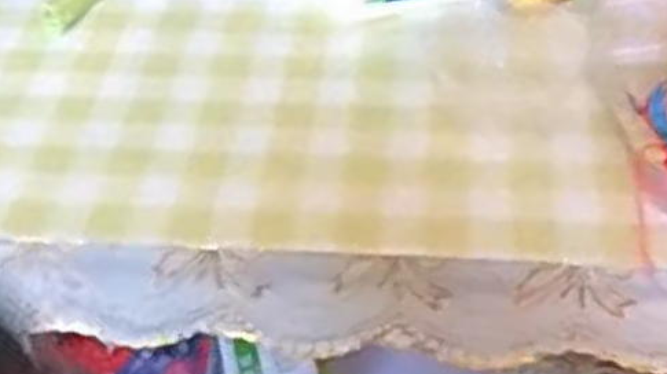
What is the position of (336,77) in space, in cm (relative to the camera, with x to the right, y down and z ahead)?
(0.2, -8.6, 85.1)

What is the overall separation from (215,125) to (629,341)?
0.338 meters

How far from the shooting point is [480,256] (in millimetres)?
725

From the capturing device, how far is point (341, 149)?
0.799m

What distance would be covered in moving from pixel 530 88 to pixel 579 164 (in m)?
0.080

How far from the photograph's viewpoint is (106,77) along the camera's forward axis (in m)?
0.890

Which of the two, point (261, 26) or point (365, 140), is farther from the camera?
point (261, 26)

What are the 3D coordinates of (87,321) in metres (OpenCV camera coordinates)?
(-0.178, 0.096, 0.794)

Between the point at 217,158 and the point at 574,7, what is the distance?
30.9cm

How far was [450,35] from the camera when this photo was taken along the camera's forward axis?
0.861 metres

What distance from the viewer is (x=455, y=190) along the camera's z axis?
2.508 feet

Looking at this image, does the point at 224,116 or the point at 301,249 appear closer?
the point at 301,249

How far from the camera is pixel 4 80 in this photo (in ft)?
2.943

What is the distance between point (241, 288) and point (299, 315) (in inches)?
1.81

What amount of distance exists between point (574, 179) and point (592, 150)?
0.030m

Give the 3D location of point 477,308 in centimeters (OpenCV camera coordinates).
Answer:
(9.8, 8.2, 74.5)

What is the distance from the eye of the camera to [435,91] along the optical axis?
82.7 centimetres

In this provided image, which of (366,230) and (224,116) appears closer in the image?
(366,230)

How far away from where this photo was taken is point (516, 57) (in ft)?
2.739

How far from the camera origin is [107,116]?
854 mm

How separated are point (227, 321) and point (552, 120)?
0.905ft
